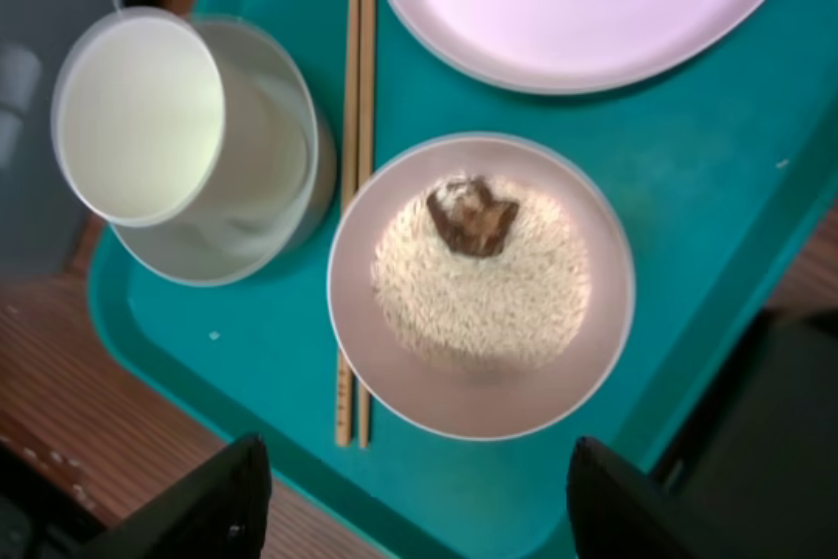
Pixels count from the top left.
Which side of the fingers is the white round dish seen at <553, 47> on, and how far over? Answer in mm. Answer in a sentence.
To be in line with the white round dish seen at <553, 47>, the fingertips should slide 60 millimetres to the right.
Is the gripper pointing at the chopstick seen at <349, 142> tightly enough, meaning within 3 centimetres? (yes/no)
no
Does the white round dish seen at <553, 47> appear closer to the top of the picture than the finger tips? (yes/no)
Yes.
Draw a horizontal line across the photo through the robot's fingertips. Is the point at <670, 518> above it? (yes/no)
No.
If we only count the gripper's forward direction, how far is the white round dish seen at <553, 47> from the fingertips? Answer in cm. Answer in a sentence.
Measured along the approach axis, the fingertips are short of the white round dish seen at <553, 47> by 17 centimetres.
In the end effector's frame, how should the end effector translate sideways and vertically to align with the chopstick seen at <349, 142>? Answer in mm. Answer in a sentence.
Aligning the claw with the chopstick seen at <349, 142> in the end effector's frame takes 34 millimetres to the left and 29 millimetres up.
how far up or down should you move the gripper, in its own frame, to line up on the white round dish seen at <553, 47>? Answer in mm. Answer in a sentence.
The gripper's vertical error to the white round dish seen at <553, 47>, expressed in its own frame, is 71 millimetres up.
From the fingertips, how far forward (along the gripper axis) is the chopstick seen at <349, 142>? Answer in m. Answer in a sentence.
The forward distance from the fingertips along the gripper's pointing direction to the chopstick seen at <349, 142> is 0.18 metres.
